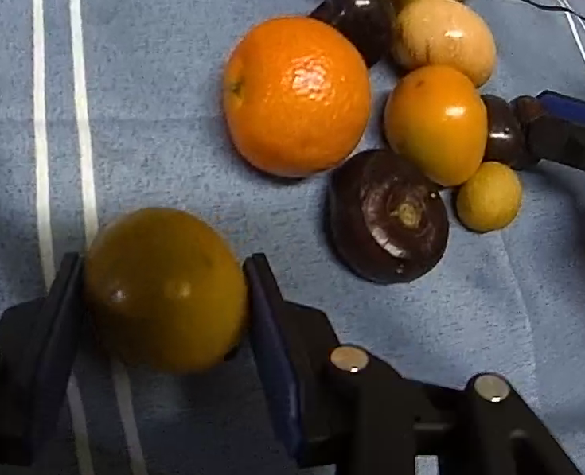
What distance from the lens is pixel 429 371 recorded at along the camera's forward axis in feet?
0.518

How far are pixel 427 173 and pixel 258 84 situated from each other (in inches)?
2.88

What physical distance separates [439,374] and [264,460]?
0.066m

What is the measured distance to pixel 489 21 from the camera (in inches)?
9.04

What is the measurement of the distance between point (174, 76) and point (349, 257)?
81mm

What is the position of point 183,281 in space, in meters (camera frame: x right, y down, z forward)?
(-0.023, 0.010, 0.104)

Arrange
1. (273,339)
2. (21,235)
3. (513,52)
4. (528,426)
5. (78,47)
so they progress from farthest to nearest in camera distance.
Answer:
(513,52) → (78,47) → (21,235) → (273,339) → (528,426)

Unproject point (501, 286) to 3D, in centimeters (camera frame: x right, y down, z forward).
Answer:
(8.4, 2.2, 18.2)

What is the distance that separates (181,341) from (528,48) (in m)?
0.242

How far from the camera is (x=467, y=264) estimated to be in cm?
17.7

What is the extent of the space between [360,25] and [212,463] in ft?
0.478

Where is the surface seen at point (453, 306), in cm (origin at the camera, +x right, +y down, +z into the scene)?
(5.9, 2.6, 16.9)

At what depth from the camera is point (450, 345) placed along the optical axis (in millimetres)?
164

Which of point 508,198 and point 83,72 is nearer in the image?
point 83,72

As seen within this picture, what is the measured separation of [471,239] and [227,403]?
0.357ft

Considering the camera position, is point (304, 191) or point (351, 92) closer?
point (351, 92)

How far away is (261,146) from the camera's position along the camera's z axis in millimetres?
131

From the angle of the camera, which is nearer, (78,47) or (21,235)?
(21,235)

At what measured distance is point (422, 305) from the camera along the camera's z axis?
0.164 metres

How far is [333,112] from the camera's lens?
0.129 m

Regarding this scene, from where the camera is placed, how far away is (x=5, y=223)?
0.381 ft

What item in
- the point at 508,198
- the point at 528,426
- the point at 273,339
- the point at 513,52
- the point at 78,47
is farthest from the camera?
the point at 513,52

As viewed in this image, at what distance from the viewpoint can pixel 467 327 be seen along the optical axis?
0.170m
